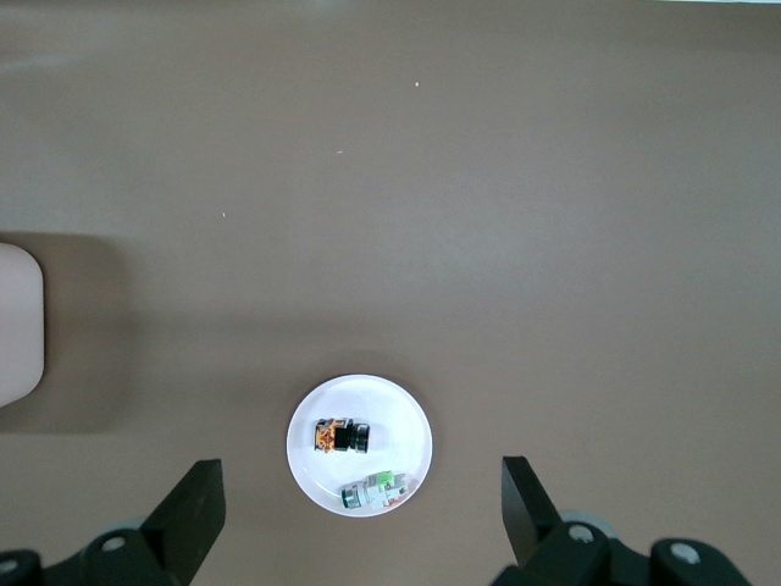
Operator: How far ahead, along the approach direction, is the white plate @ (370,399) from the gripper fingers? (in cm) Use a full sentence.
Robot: The forward distance from the fingertips along the gripper's pointing direction to the white plate @ (370,399) is 42.7 cm.
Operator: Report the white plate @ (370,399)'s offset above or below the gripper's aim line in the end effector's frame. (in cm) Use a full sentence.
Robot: The TCP, moving up or down in the gripper's frame to center on the white plate @ (370,399), needs to go 12.4 cm down.
